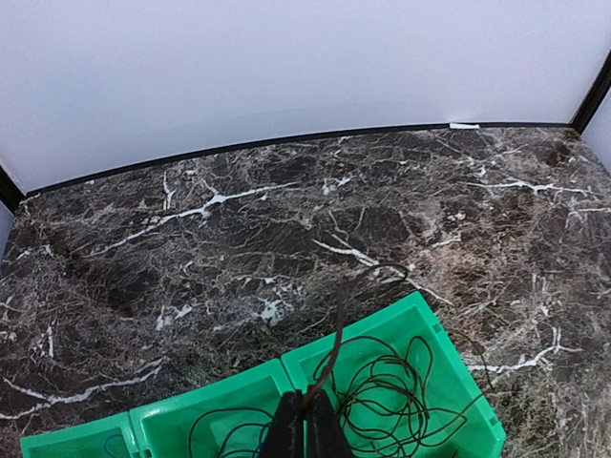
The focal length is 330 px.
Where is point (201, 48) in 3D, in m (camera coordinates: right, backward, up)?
(-0.117, -0.348, 0.223)

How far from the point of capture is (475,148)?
0.462 meters

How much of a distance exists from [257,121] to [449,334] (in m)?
0.376

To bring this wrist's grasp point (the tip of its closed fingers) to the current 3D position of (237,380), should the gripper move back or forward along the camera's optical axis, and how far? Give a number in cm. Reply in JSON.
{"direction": "forward", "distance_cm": 11.7}

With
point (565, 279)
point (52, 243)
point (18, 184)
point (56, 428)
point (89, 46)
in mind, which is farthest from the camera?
point (18, 184)

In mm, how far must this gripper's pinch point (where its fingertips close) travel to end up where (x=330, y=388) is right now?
204

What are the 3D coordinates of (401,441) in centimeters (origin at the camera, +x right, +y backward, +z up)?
(9.4, -24.3, -19.0)

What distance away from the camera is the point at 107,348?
0.291 m

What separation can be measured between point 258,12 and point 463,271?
38.5cm

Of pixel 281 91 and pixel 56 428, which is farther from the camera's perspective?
pixel 281 91

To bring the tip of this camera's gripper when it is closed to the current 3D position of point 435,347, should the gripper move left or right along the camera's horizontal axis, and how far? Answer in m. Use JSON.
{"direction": "right", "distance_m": 0.104}

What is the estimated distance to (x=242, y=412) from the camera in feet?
0.857

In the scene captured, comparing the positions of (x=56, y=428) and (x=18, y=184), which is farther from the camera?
(x=18, y=184)

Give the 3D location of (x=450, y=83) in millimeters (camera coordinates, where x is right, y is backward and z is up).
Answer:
(246, -454, 237)

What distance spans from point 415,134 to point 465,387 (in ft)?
1.274

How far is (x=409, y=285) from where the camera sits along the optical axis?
1.097 ft

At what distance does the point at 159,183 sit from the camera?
1.372 ft

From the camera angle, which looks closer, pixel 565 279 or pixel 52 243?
pixel 565 279

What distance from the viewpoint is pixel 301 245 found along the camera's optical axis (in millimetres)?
363

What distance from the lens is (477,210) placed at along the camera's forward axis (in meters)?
0.391

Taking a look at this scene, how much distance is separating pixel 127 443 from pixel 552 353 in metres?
0.425

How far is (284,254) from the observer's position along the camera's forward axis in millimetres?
357

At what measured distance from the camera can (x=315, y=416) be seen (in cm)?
7.5

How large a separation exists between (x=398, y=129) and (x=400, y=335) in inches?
13.82

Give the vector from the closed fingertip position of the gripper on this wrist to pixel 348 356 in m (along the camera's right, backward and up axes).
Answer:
(0.041, -0.171, -0.053)

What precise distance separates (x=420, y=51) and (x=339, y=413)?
18.30 inches

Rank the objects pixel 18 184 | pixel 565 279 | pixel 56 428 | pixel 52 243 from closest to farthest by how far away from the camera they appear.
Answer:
pixel 56 428 → pixel 565 279 → pixel 52 243 → pixel 18 184
